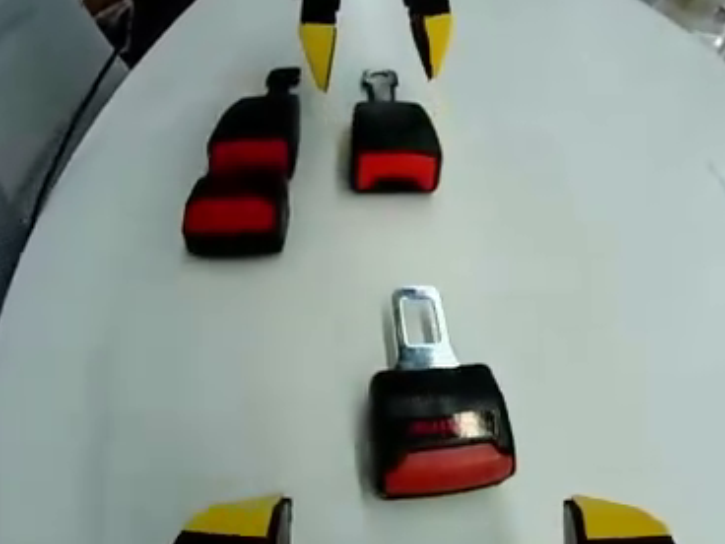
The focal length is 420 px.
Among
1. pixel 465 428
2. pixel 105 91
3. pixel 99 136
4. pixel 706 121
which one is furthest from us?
pixel 706 121

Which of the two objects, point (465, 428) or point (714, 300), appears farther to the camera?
point (714, 300)

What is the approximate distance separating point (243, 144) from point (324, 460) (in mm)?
168

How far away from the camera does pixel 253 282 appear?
0.20 metres

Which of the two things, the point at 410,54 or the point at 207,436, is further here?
the point at 410,54

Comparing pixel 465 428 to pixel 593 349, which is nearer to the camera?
pixel 465 428

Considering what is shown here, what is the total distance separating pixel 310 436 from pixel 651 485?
0.15 meters

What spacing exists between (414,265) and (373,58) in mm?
248

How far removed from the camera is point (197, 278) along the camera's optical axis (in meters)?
0.20

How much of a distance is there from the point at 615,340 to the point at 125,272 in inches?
10.40

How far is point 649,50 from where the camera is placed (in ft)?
1.67

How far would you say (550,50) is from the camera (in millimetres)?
417

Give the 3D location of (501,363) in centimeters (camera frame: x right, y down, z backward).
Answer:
(6.2, 4.1, -17.7)

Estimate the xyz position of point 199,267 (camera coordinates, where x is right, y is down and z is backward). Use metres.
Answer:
(-0.085, -0.003, -0.207)

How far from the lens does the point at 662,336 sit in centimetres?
18.6

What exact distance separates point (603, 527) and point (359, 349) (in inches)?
4.98

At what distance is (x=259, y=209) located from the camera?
0.19m

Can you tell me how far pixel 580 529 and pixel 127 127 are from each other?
1.232 ft

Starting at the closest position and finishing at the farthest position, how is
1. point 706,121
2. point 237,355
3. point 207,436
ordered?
point 207,436 → point 237,355 → point 706,121

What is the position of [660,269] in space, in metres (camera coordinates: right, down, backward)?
(0.186, -0.005, -0.214)

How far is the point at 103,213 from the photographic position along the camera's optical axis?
23.2 cm

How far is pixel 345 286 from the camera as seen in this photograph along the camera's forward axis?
0.660 feet

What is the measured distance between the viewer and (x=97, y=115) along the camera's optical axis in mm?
312
